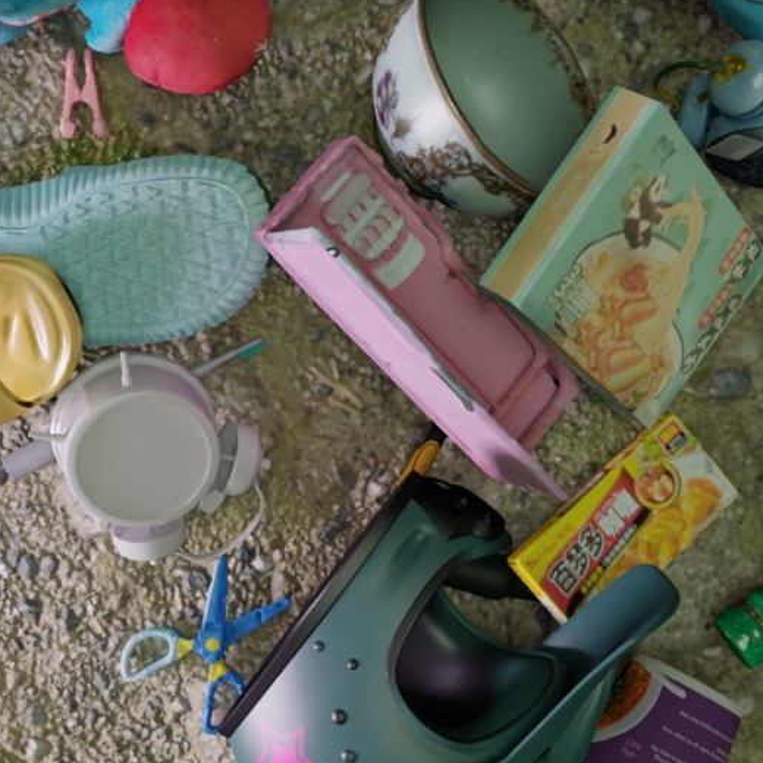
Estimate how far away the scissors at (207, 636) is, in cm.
91.8
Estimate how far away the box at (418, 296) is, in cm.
81.9
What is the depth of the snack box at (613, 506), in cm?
91.2
